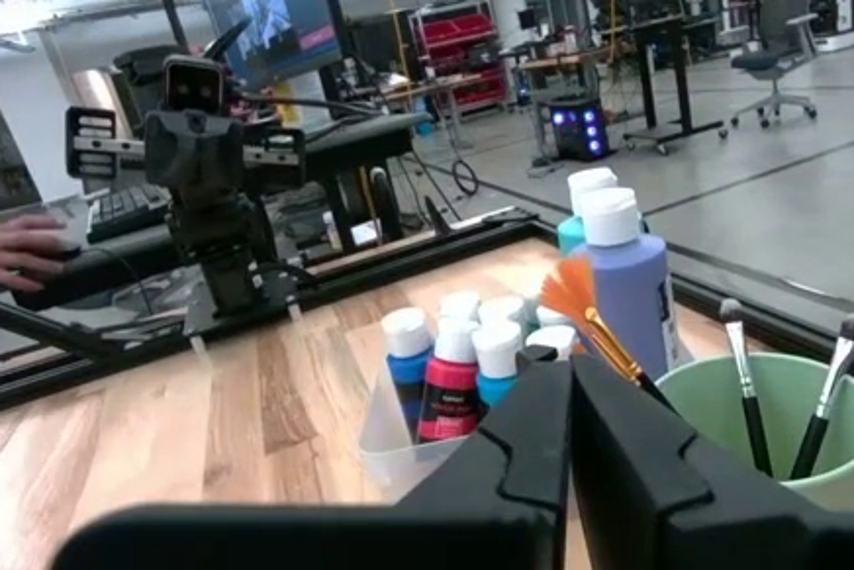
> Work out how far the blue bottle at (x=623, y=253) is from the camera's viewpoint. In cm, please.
Around 30.5 centimetres.
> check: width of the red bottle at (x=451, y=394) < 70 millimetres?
Yep.
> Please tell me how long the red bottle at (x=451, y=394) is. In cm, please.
Around 6.6 centimetres.
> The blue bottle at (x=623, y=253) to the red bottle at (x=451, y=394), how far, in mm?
Around 129 millimetres.
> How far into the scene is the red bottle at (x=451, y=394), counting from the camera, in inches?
Around 14.2 inches.
